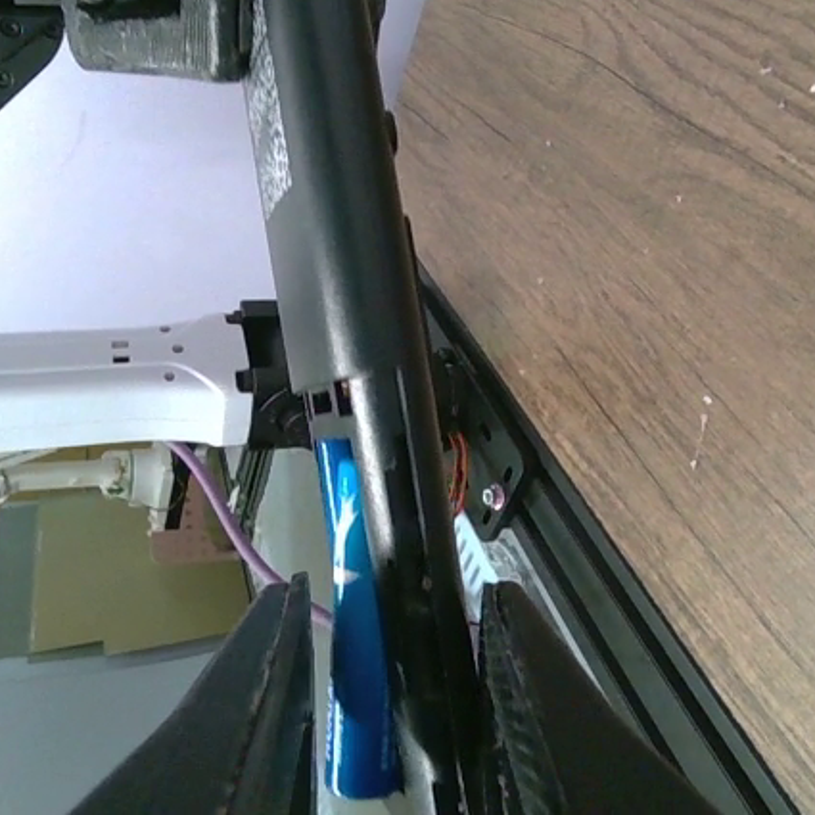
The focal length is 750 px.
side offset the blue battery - left: 0.8 centimeters
